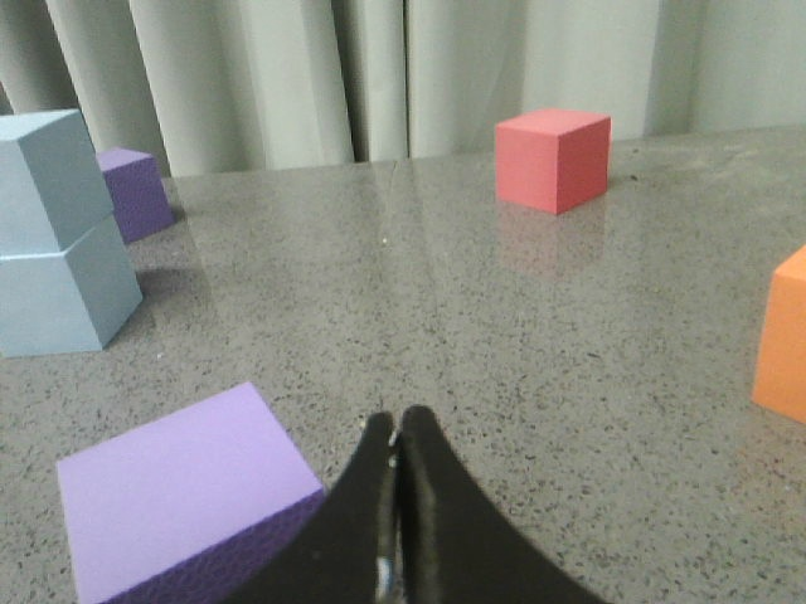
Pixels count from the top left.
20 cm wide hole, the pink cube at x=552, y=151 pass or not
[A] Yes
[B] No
[A] Yes

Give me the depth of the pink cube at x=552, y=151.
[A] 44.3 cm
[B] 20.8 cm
[A] 44.3 cm

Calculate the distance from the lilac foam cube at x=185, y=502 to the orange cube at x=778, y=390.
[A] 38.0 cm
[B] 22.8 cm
[B] 22.8 cm

